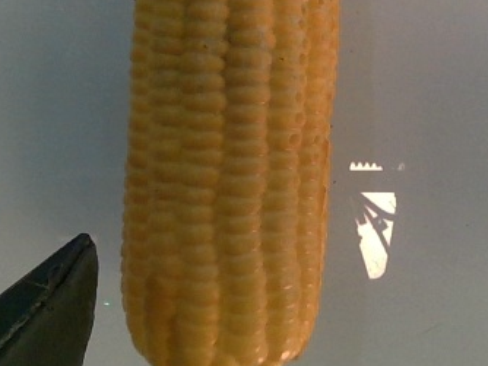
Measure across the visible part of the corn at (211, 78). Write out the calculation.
Actual size: about 4.3 cm
Edges: (131, 75), (334, 85)
Size in the image = sqrt((334 - 131)^2 + (85 - 75)^2) = 203 px
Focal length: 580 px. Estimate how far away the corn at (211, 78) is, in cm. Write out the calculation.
Distance from the camera = focal length * actual size / size in the image = 580 * 4.3 / 203 = 12.3 cm
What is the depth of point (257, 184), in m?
0.12
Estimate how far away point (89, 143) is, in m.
0.17
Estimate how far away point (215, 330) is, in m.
0.12
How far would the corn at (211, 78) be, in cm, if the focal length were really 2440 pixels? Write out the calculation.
Distance from the camera = focal length * actual size / size in the image = 2440 * 4.3 / 203 = 51.7 cm
